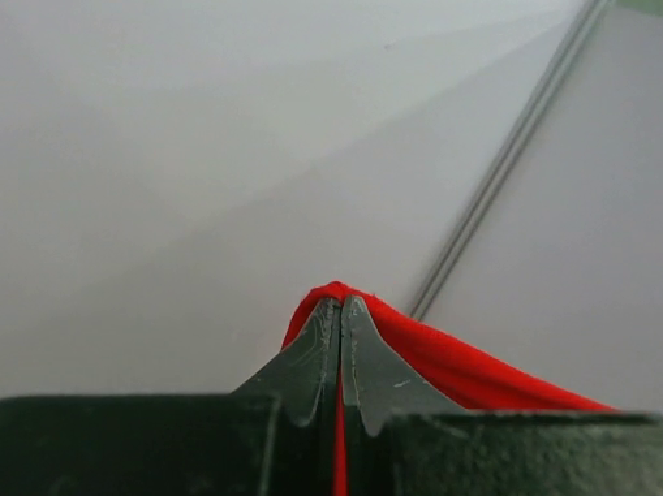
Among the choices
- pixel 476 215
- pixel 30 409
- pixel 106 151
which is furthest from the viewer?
pixel 476 215

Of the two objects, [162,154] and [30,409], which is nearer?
[30,409]

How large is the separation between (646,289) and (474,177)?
358mm

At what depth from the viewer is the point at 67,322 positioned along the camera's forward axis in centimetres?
70.0

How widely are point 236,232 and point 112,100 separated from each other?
26.5 centimetres

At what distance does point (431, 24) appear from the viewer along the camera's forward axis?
72.9cm

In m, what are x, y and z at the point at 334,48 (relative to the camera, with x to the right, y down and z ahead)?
(0.003, -0.265, 0.671)

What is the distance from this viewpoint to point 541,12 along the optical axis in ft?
2.729

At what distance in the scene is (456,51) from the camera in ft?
2.580

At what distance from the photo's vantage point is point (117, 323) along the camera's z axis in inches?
29.34

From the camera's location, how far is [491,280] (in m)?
1.018

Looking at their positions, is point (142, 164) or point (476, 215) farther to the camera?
point (476, 215)

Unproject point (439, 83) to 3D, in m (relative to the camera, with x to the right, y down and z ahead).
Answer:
(0.172, -0.262, 0.805)

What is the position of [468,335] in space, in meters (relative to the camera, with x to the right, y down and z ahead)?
(0.282, 0.180, 1.048)

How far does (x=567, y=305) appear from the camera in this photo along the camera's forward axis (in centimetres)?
89.9

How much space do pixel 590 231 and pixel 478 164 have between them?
23.5 cm

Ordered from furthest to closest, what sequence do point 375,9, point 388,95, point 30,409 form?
point 388,95
point 375,9
point 30,409

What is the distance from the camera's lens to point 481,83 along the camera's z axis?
85.5 centimetres

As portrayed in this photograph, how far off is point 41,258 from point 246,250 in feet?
0.925

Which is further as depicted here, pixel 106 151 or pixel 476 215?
pixel 476 215

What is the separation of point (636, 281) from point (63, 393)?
918 mm

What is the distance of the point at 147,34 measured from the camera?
54.3 centimetres

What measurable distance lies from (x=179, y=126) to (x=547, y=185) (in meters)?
0.672
